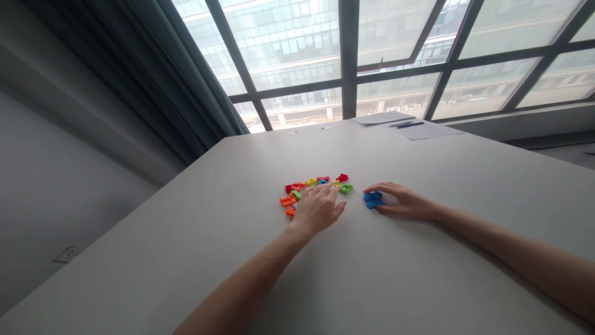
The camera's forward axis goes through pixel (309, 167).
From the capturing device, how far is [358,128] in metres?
0.794

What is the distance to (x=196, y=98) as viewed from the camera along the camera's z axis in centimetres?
102.2

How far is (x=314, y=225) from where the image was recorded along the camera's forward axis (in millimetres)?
261

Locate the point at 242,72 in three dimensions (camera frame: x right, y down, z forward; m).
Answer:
(-0.496, -0.931, 1.070)

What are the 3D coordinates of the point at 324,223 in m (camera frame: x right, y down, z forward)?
(0.029, 0.140, 0.273)

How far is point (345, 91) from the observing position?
3.946 feet

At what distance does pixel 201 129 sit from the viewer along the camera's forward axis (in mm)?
1169

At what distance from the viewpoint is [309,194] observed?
319 millimetres

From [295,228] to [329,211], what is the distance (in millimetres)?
76

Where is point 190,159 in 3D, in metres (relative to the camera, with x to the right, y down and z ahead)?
(-1.081, -0.095, 1.319)

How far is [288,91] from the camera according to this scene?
3.903 feet

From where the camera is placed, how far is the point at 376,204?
32.3 cm

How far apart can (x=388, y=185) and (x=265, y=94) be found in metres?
1.297

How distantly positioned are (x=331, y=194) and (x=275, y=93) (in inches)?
51.52

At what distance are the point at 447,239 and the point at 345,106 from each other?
136.5 cm

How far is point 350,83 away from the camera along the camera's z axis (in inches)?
45.15
